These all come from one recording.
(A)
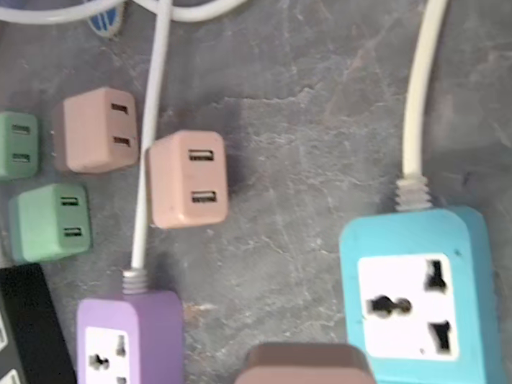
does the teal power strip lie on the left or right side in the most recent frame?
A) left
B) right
B
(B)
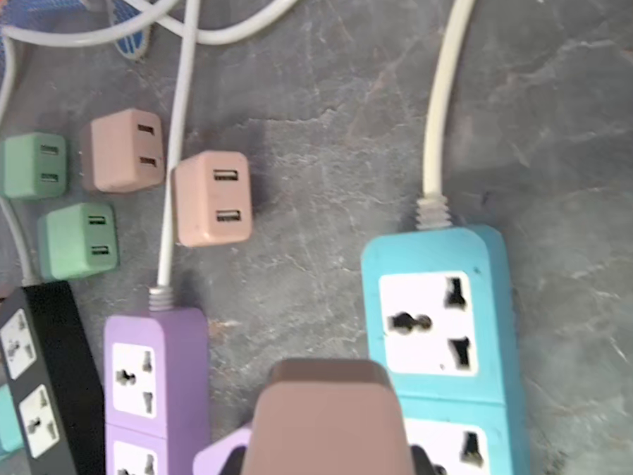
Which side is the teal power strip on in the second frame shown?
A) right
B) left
A
